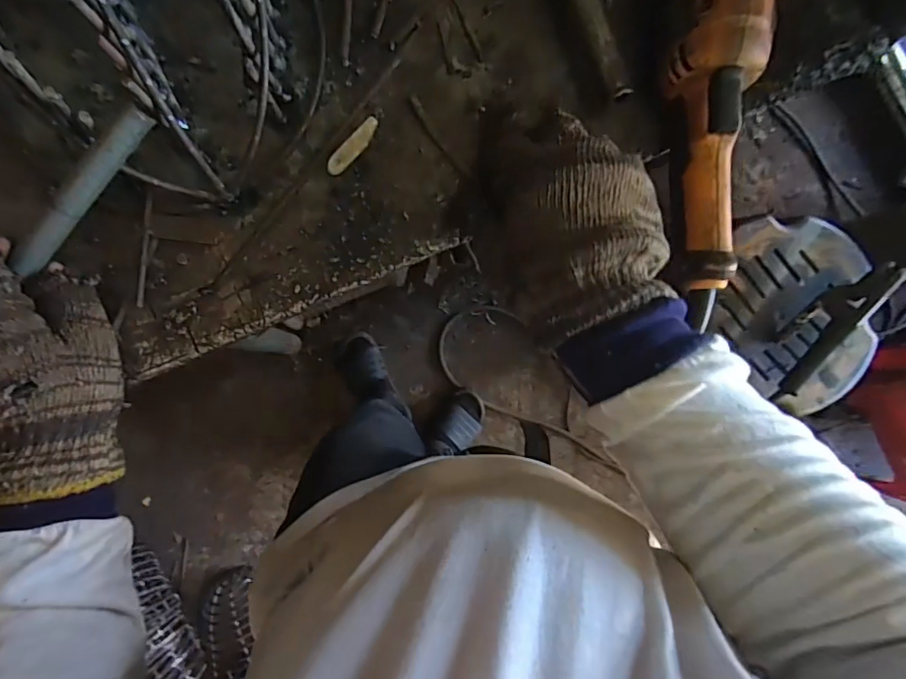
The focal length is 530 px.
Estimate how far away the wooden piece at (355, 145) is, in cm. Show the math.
Endpoints: (378, 120), (328, 174)
Real size ≈ 5.1 cm
Size in the image = √((378 − 328)² + (174 − 120)²) = 74 px
Distance = focal length × real size ÷ size in the image = 530 × 5.1 ÷ 74 = 36.5 cm
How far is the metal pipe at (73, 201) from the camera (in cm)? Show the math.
Endpoints: (142, 111), (17, 273)
Real size ≈ 12.1 cm
Size in the image = √((142 − 17)² + (273 − 111)²) = 205 px
Distance = focal length × real size ÷ size in the image = 530 × 12.1 ÷ 205 = 31.3 cm
